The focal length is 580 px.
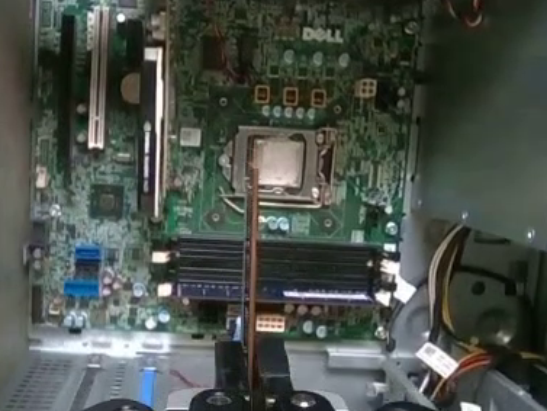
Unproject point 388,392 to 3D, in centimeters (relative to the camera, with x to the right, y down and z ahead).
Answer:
(7.8, 13.0, 40.7)

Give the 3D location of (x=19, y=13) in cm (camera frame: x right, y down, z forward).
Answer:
(-14.9, -11.3, 32.1)

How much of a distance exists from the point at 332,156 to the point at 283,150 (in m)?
0.033

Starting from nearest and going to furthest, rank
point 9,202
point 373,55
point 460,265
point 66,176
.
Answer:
point 9,202
point 66,176
point 373,55
point 460,265

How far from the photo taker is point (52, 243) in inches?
14.30

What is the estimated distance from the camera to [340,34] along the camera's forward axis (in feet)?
1.241

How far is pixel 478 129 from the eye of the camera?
1.069 feet

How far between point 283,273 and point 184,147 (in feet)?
0.345

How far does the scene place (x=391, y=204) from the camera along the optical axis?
0.397 meters

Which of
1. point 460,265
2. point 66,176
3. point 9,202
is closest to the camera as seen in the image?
point 9,202

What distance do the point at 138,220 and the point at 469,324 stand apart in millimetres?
246

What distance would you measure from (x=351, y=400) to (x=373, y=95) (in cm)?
21.7

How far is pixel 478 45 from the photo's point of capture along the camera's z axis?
1.083 ft

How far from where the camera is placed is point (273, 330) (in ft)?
1.258

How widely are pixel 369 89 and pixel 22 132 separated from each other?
220 mm

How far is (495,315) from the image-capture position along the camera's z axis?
430mm

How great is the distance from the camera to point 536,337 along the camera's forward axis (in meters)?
0.426

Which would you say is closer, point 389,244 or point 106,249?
point 106,249

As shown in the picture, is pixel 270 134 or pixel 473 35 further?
pixel 270 134

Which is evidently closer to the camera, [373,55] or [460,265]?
[373,55]

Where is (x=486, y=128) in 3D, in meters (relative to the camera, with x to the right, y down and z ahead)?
(0.111, -0.041, 0.317)

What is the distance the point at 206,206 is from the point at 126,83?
0.094 m

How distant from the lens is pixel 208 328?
1.271ft
